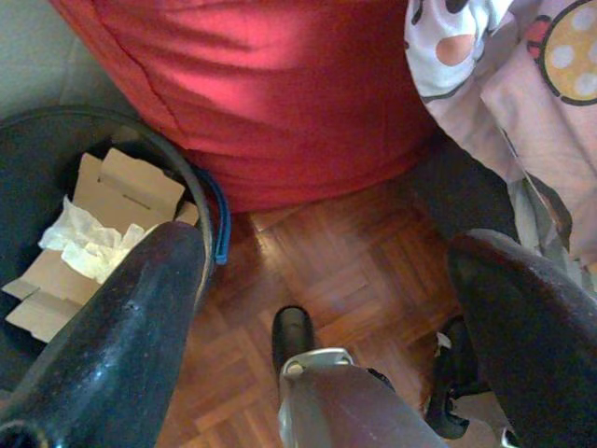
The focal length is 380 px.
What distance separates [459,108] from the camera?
31.3cm

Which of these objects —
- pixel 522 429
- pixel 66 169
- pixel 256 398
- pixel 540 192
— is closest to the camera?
pixel 522 429

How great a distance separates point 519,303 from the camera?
0.239ft

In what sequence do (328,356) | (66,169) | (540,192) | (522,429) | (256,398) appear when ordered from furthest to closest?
(256,398), (66,169), (328,356), (540,192), (522,429)

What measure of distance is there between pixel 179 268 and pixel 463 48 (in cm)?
26.7

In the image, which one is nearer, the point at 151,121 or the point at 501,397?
the point at 501,397

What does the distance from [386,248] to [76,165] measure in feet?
1.60

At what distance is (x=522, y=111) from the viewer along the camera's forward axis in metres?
0.28

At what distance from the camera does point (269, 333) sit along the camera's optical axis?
25.02 inches

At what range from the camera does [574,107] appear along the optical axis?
0.860ft

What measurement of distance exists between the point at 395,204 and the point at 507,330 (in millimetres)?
609

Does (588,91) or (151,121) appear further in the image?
(151,121)

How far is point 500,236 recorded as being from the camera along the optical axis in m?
0.09

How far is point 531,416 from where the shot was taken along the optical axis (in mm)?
70

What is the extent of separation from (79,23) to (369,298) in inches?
21.54

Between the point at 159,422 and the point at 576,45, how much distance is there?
0.32 meters

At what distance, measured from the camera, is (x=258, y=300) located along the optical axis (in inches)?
25.29

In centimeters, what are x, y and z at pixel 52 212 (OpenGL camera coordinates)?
(-32.8, 1.7, -50.0)

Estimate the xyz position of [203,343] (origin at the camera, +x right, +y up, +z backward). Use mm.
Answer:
(-159, -199, -631)

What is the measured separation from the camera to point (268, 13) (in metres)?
0.24

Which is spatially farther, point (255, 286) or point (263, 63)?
point (255, 286)

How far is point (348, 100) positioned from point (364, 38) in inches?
3.04

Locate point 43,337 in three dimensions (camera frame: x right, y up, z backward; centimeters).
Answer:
(-30.0, -13.2, -44.1)
